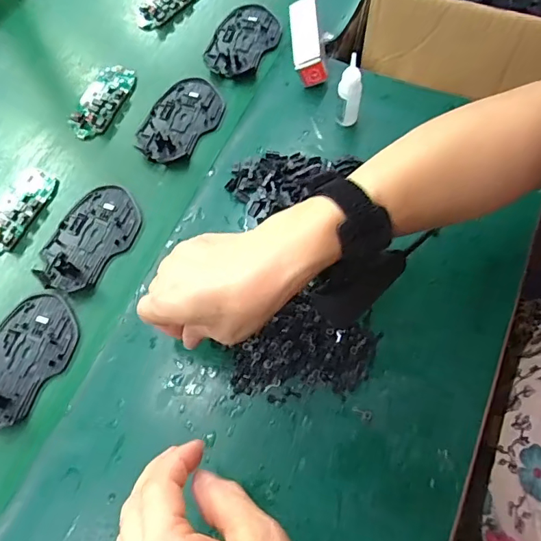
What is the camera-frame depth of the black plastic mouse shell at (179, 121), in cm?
48.6
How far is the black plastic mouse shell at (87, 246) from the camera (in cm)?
43.5
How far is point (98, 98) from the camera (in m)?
0.498
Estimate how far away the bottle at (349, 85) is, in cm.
43.5
